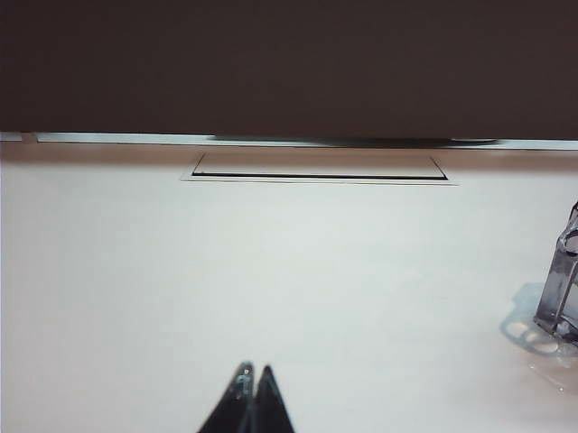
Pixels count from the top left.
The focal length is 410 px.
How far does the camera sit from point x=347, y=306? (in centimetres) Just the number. 37.8
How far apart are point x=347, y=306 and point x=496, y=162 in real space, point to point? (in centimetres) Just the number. 44.2
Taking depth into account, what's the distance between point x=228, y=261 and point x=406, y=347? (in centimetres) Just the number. 20.1
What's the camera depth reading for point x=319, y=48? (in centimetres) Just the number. 61.1
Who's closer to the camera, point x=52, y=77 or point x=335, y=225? point x=335, y=225
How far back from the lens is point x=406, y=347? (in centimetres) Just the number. 33.6
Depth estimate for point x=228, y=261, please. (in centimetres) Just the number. 43.8
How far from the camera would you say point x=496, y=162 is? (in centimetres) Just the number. 67.4
